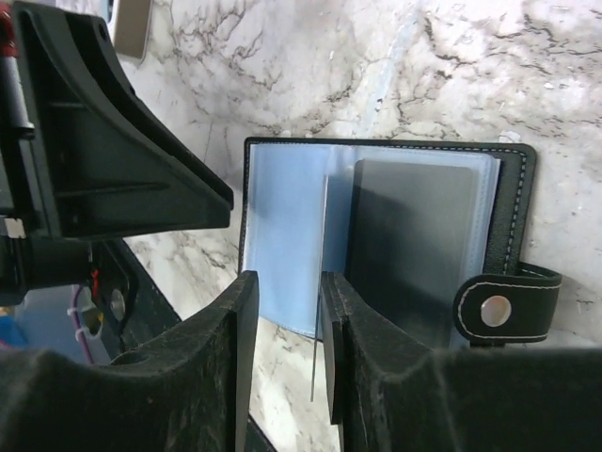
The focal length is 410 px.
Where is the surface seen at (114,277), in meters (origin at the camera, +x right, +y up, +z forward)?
(-0.180, -0.050, 0.397)

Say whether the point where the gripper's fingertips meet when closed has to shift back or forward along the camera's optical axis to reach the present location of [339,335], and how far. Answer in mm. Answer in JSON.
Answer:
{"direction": "back", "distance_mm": 55}

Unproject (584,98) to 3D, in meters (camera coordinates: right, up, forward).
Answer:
(0.092, 0.041, 0.130)

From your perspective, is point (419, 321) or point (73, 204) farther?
point (73, 204)

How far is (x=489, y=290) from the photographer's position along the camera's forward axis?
0.123m

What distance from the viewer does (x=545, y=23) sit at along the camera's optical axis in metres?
0.137

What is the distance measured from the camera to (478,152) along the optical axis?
149 mm

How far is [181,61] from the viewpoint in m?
0.305

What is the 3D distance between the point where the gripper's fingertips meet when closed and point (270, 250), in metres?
0.075

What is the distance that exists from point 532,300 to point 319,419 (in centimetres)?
14.2

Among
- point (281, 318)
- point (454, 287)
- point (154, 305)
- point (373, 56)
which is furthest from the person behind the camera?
point (154, 305)

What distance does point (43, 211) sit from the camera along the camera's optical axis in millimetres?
183

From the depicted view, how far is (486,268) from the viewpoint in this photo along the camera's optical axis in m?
0.147

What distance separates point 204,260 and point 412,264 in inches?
6.76

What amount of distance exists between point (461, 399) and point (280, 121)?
21.4cm

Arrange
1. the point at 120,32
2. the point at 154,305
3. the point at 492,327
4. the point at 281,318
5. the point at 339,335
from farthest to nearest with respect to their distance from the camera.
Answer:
the point at 154,305, the point at 120,32, the point at 281,318, the point at 492,327, the point at 339,335

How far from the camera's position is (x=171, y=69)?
314 mm

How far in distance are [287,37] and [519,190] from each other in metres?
0.150

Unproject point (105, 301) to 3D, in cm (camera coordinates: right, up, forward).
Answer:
(-19.8, -7.7, 41.6)

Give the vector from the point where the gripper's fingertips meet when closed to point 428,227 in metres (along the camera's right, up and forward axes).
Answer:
(0.054, 0.019, 0.012)

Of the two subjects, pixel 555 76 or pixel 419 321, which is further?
pixel 419 321

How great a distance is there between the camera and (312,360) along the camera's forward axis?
8.74 inches

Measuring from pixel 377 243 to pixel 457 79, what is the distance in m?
0.074

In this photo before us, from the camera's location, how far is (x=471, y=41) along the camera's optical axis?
0.154 m

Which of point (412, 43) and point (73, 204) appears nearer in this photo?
point (412, 43)

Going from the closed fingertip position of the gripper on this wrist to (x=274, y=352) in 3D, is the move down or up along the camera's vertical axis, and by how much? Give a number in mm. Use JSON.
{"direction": "down", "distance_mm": 57}

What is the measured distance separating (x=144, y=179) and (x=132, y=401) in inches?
6.49
